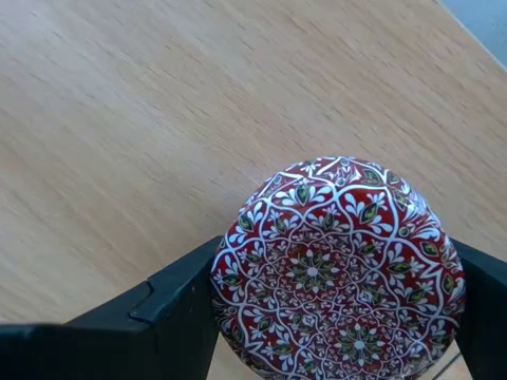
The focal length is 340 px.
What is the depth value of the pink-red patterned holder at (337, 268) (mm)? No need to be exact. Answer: Somewhere near 78mm.
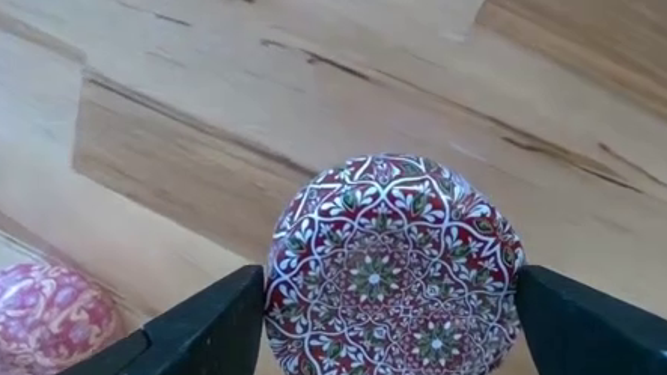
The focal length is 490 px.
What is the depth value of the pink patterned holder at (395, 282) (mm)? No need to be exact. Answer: Somewhere near 104mm.
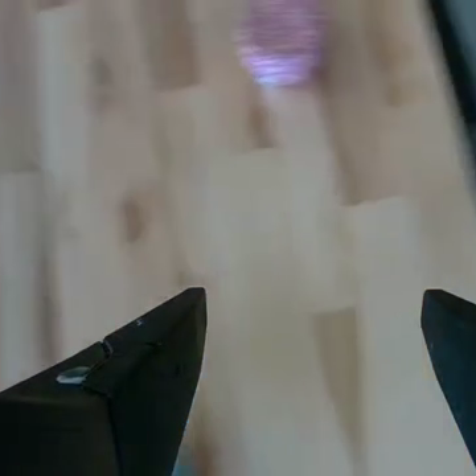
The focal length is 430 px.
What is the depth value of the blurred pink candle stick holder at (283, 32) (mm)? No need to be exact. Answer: Somewhere near 324mm.
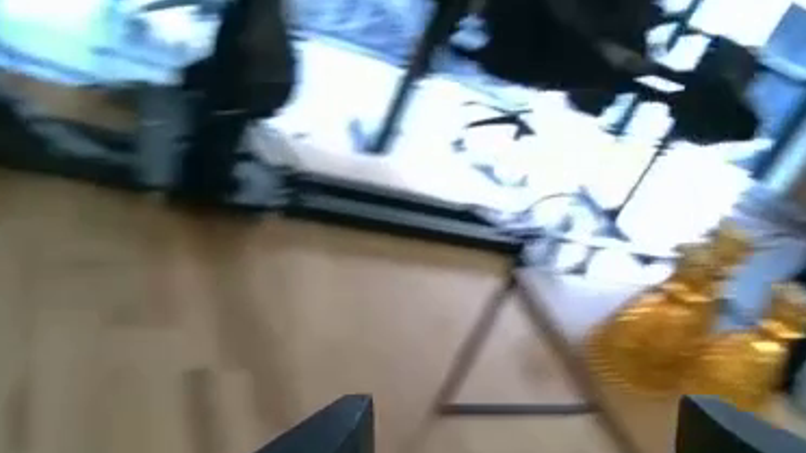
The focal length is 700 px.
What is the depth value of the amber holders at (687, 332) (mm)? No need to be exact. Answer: Somewhere near 457mm.
